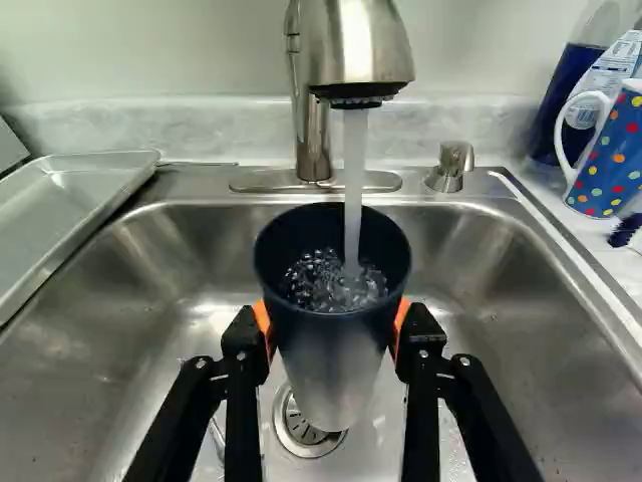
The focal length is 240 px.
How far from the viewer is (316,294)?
0.467 ft

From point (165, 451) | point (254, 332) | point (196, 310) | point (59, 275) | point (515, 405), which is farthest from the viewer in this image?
point (196, 310)

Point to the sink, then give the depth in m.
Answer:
(482, 247), 0.330 m

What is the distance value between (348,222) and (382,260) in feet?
0.095

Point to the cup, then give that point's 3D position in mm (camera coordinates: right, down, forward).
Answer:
(330, 366), at (0, 52, 108)

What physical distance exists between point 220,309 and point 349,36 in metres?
0.429

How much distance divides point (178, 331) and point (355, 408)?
36.2 centimetres

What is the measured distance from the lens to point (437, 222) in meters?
0.340

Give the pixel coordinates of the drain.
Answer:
(305, 434)

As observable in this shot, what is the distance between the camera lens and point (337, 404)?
0.448 feet

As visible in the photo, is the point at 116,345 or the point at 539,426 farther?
the point at 116,345

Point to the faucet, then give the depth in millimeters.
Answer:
(357, 45), 94 millimeters

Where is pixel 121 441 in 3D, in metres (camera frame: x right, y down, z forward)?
(-0.258, 0.236, 0.288)

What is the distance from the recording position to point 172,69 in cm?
34.8

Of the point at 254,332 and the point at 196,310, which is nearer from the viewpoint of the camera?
the point at 254,332

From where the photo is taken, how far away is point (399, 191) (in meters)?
0.345

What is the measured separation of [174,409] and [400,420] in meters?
0.307

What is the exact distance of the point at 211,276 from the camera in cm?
40.4

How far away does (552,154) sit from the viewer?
331mm

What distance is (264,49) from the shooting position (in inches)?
13.11

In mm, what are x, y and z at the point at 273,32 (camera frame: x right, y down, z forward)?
(-77, -296, 321)
